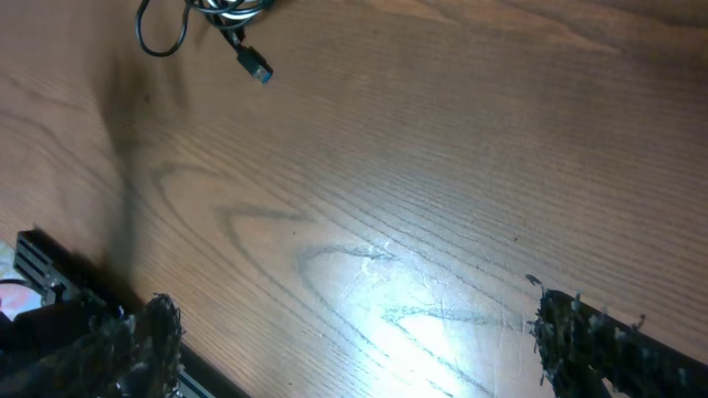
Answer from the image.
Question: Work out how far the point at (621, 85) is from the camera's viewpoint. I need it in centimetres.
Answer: 21.5

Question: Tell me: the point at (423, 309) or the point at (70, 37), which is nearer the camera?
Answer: point at (423, 309)

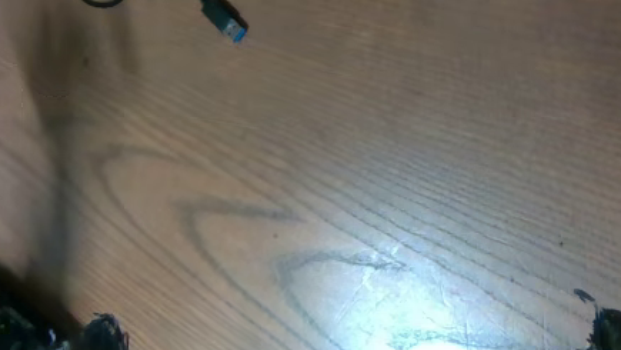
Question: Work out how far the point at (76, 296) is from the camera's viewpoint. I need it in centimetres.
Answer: 44.4

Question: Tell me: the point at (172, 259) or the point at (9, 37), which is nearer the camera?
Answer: point at (172, 259)

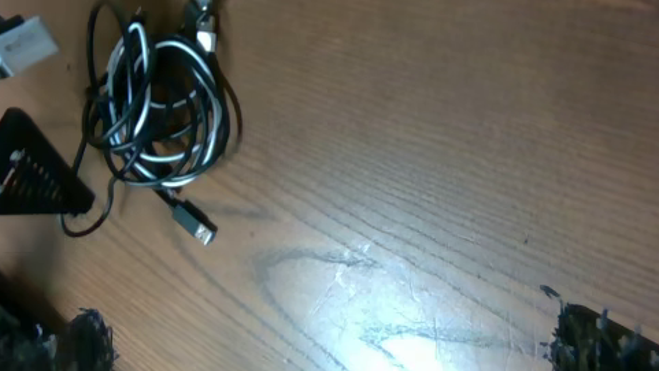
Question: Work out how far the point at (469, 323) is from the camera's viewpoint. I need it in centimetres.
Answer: 26.1

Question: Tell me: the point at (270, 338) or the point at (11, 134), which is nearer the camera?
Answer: point at (11, 134)

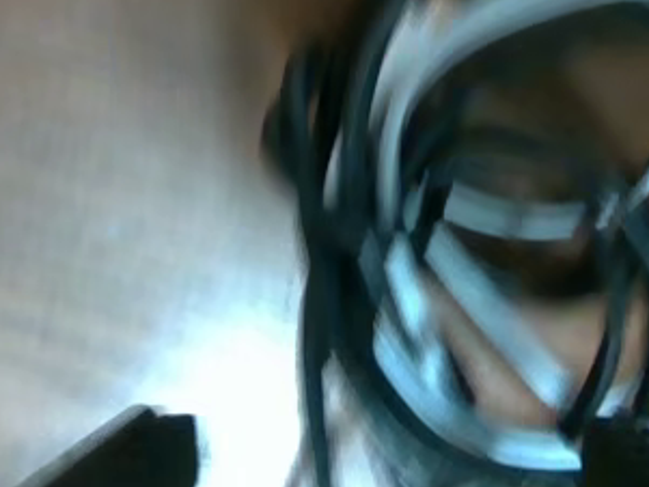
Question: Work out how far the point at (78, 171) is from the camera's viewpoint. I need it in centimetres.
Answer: 14.7

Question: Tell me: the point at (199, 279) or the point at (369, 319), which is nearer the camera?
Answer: point at (369, 319)

